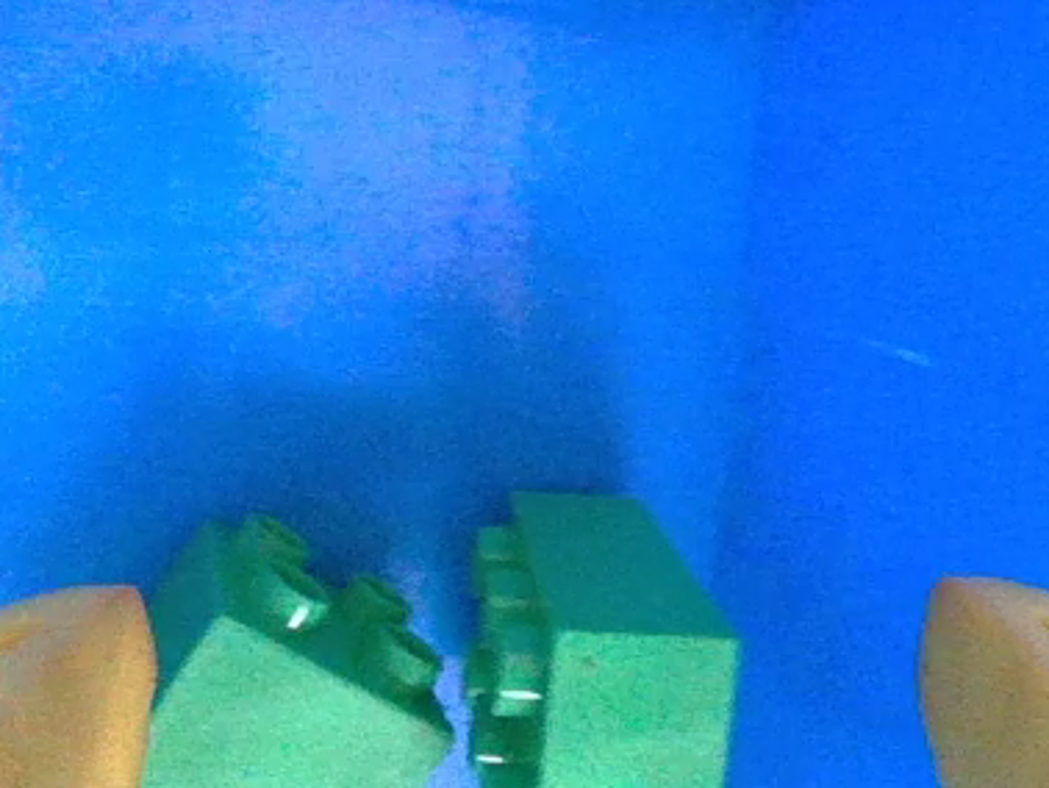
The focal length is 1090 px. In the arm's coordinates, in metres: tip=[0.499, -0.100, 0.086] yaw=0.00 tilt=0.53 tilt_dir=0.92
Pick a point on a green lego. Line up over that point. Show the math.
Green lego: at (603, 661)
Spot straight below the gripper: (387, 476)
Offset right in the picture: about 0.014 m
Offset up in the picture: about -0.011 m
Picture right, in the arm's axes = (cos(yaw), sin(yaw)) = (cos(0.00), sin(0.00)) = (1.000, 0.000)
Picture up, in the arm's axes = (-sin(yaw), cos(yaw)) = (0.000, 1.000)
Move = offset right * picture right + offset up * picture up = 0.014 * (1.000, 0.000) + (-0.011) * (0.000, 1.000) = (0.014, -0.011) m
Target = tip + move = (0.499, -0.100) + (0.014, -0.011) = (0.513, -0.111) m
Length of the move = sqrt(0.014^2 + (-0.011)^2) = 0.018 m
Already lined up (within 0.02 m)? 0.018 < 0.02, so yes
